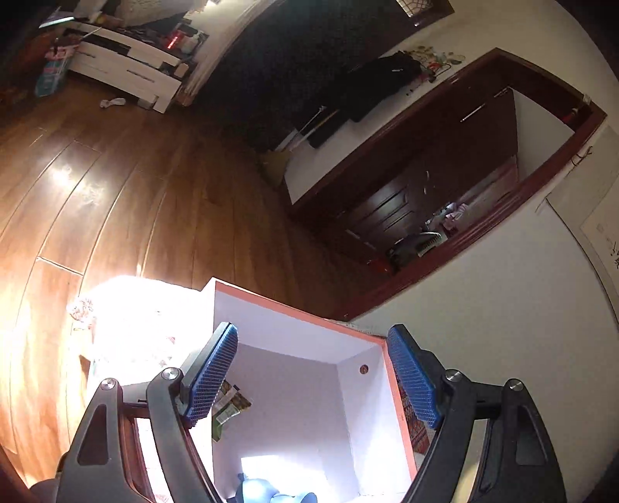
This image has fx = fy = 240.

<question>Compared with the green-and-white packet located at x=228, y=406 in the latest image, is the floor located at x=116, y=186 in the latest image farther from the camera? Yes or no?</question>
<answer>Yes.</answer>
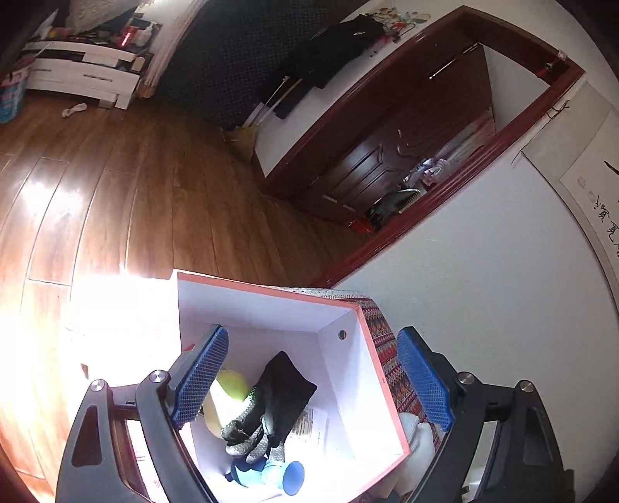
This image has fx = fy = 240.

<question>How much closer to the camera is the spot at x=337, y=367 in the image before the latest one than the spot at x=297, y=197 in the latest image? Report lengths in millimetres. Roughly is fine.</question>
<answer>1221 mm.</answer>
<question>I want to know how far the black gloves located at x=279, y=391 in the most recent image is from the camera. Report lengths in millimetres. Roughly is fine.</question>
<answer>About 303 mm.</answer>
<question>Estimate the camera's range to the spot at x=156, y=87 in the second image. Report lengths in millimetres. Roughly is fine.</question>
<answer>About 1144 mm.</answer>
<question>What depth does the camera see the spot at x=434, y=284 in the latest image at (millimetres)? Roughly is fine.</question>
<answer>About 736 mm.</answer>
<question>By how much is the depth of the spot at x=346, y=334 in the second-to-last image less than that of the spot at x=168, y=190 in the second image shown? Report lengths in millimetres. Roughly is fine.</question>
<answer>625 mm.</answer>
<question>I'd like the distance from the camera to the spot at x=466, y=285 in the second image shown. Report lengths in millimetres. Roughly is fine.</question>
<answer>About 658 mm.</answer>
